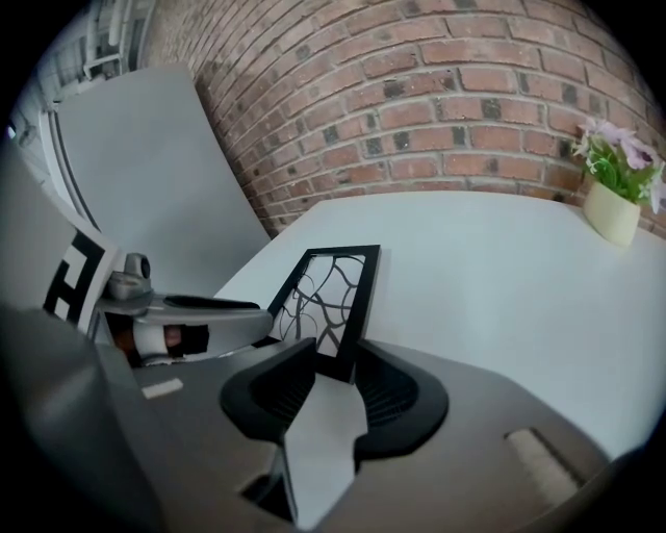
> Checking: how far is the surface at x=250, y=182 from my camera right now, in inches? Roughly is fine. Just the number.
23
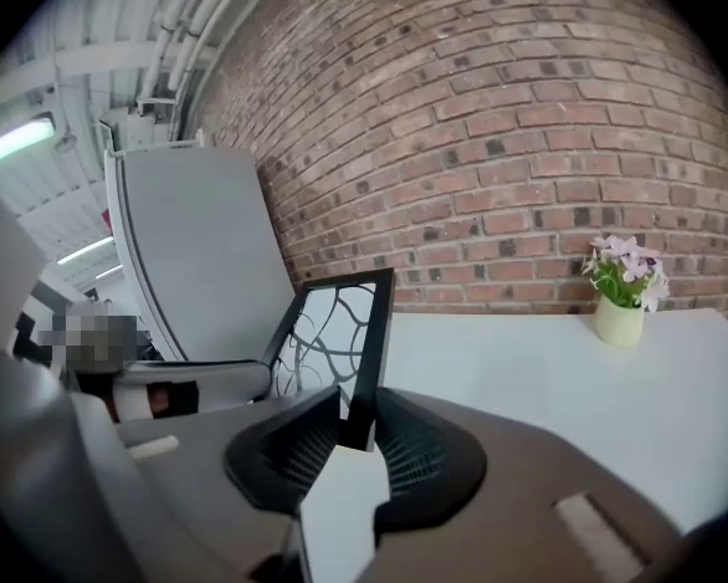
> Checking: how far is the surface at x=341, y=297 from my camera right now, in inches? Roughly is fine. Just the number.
7
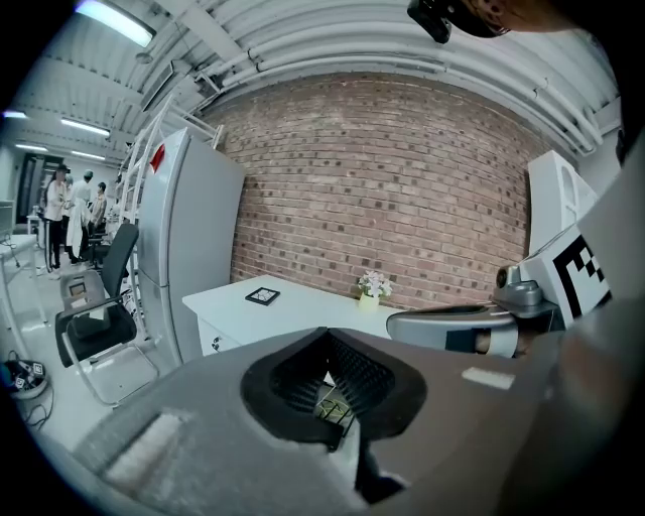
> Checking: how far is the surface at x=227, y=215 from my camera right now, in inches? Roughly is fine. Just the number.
36
